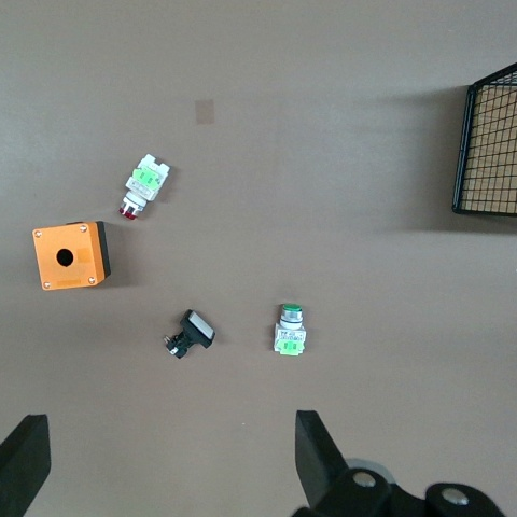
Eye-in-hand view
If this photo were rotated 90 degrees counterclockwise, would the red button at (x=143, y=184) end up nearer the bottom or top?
bottom
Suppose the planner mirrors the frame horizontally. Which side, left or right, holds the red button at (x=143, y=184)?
right
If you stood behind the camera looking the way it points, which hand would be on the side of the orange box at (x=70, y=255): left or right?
left
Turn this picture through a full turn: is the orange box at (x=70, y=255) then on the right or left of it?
left
